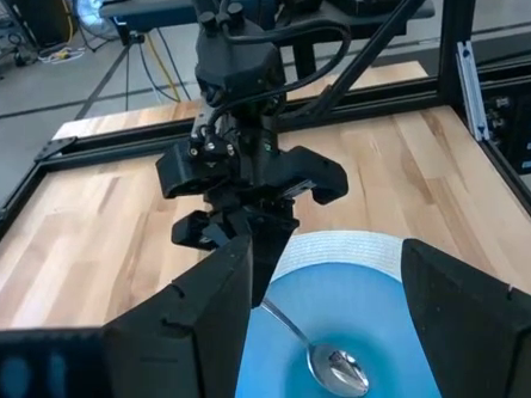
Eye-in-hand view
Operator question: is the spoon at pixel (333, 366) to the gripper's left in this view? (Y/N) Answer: N.
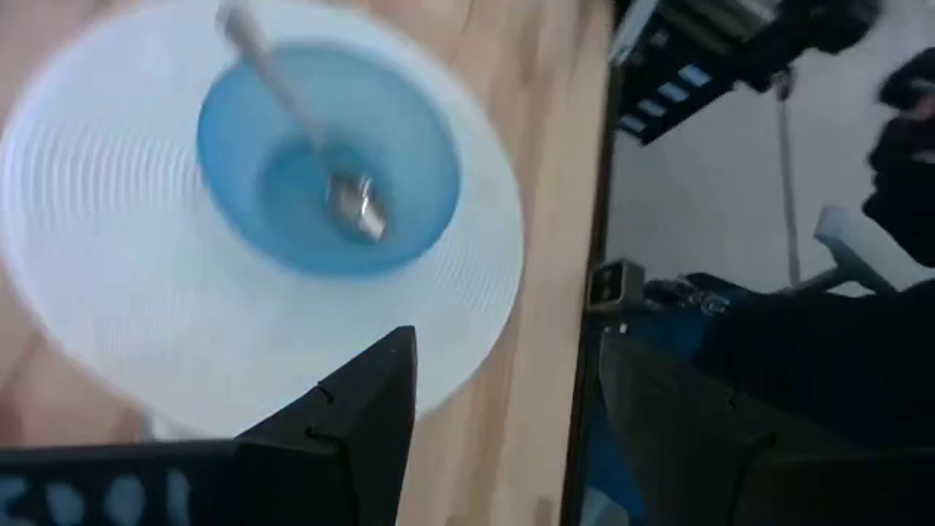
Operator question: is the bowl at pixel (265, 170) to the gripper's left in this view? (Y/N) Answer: Y.
